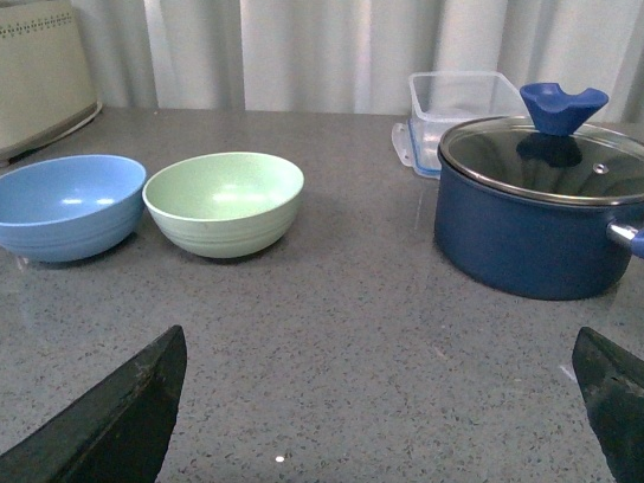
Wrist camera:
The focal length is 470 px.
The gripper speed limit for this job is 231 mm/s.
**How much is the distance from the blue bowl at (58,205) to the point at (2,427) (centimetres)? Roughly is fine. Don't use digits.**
twenty-four centimetres

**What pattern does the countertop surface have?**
fine speckles

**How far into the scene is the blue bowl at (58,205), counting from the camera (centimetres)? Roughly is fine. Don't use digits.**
forty-four centimetres

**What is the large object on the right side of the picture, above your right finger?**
a dark blue cooking pot

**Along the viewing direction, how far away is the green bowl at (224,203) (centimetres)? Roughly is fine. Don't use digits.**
forty-six centimetres

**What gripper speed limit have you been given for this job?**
My gripper speed limit is 231 mm/s.

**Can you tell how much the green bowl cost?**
no, can't tell its price

